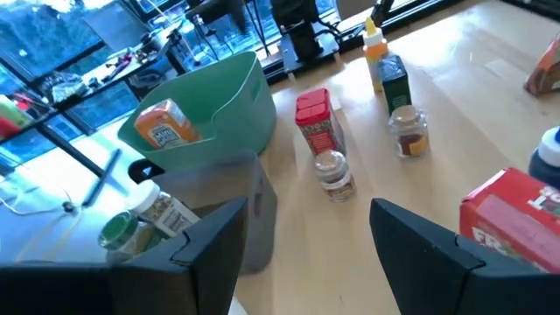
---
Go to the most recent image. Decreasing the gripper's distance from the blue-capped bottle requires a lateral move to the right.
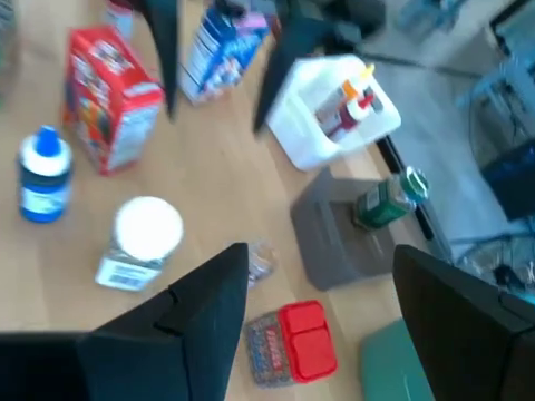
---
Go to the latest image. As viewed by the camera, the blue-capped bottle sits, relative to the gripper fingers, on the left.
